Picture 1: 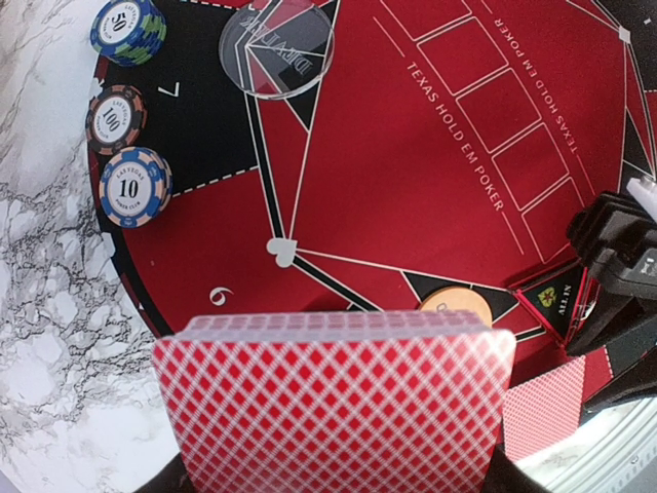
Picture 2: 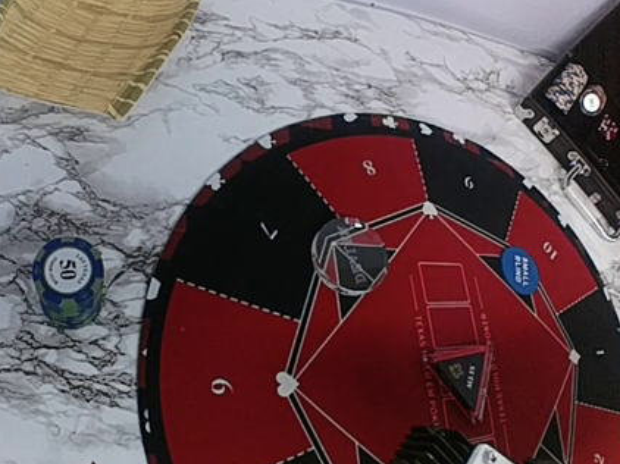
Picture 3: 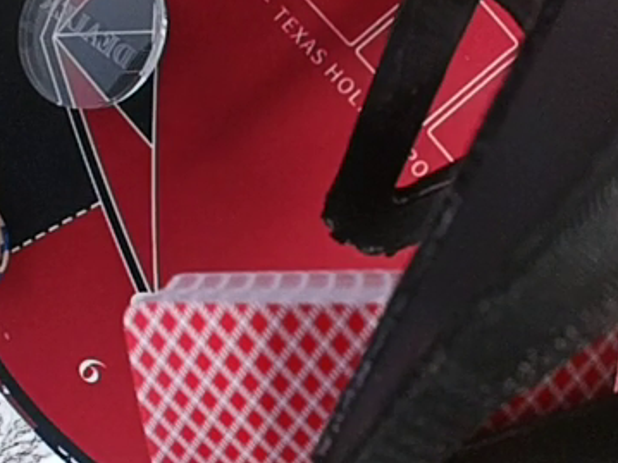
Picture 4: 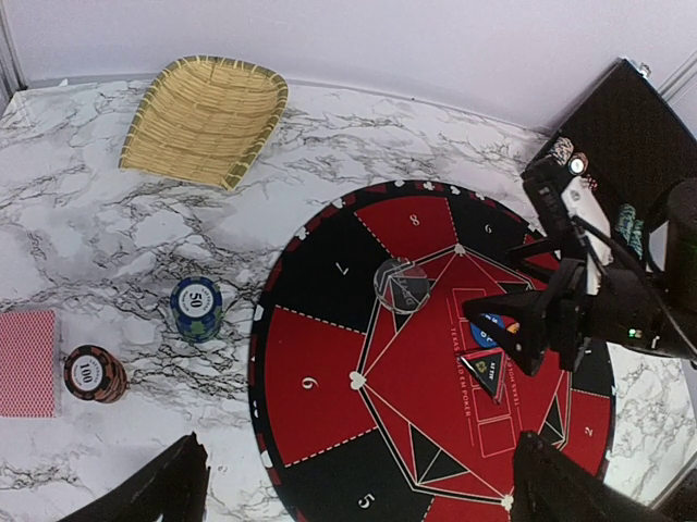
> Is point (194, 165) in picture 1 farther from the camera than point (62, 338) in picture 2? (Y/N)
N
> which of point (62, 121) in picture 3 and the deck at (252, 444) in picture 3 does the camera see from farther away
point (62, 121) in picture 3
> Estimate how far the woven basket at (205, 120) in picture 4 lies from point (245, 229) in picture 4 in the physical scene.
0.159 m
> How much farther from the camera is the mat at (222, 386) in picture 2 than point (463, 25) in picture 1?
0.138 m
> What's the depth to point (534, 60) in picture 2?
0.652 m
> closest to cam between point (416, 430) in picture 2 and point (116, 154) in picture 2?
point (416, 430) in picture 2
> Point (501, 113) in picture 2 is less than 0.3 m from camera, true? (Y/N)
N
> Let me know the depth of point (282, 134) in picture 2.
0.405 m
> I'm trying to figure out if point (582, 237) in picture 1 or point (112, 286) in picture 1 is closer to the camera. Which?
point (582, 237) in picture 1
